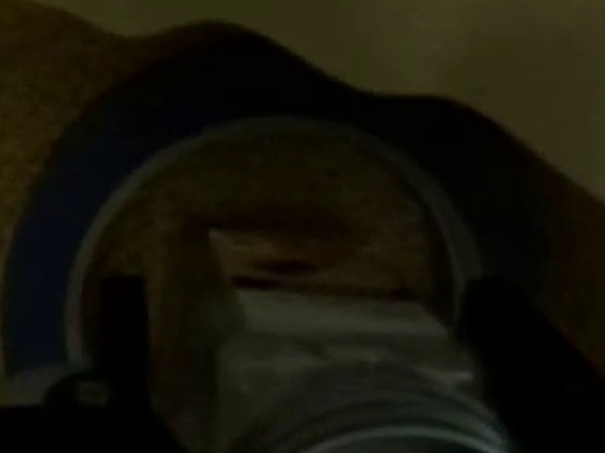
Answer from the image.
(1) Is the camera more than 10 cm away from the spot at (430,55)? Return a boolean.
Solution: True
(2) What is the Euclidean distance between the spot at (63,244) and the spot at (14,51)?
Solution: 3.9 cm
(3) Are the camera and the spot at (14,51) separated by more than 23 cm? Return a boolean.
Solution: False
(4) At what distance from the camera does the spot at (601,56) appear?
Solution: 13.6 cm
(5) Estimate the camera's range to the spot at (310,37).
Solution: 14.1 cm
